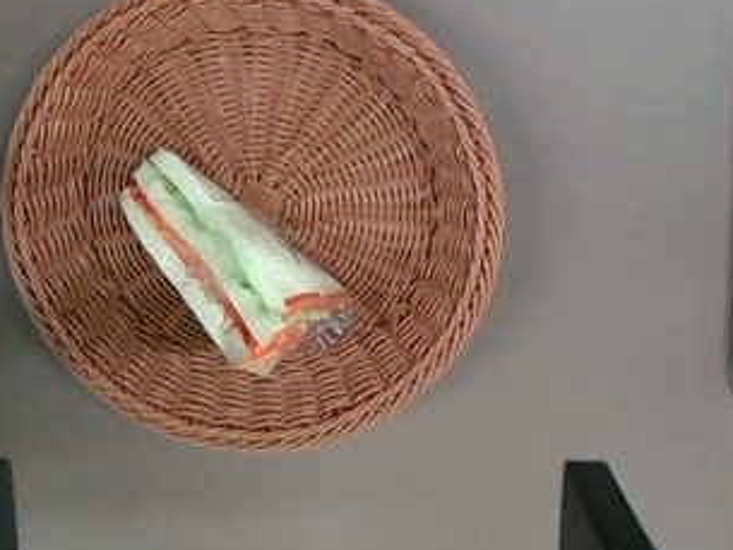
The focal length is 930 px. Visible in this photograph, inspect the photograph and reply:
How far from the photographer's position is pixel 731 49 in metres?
0.56

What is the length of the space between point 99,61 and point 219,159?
0.09 meters

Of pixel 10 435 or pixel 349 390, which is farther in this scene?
pixel 10 435

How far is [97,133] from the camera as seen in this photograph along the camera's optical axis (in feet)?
1.85

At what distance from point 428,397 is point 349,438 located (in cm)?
6.1

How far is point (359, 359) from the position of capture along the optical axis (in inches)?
23.61

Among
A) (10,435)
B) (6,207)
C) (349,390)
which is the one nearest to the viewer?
(6,207)

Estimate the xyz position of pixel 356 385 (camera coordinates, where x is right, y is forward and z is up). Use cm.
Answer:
(-0.6, 59.1, -6.7)

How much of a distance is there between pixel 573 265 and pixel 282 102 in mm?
215

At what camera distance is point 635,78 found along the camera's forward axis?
0.57 metres

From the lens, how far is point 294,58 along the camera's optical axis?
1.799 feet

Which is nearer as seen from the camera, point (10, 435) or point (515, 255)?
point (515, 255)

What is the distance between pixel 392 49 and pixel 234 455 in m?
0.30

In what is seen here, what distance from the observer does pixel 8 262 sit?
0.61 metres

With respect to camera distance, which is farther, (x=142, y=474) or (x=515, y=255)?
(x=142, y=474)

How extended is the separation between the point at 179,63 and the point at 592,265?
0.957 ft

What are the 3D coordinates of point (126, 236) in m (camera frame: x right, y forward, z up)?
(-0.151, 0.584, 0.025)

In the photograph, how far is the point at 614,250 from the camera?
60.5 cm

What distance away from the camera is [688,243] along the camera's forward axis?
60.3cm

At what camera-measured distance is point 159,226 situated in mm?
535

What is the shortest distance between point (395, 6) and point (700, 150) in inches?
8.38

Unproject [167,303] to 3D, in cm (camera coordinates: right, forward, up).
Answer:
(-12.7, 60.0, -1.7)

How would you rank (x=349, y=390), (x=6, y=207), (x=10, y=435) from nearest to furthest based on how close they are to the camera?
(x=6, y=207), (x=349, y=390), (x=10, y=435)
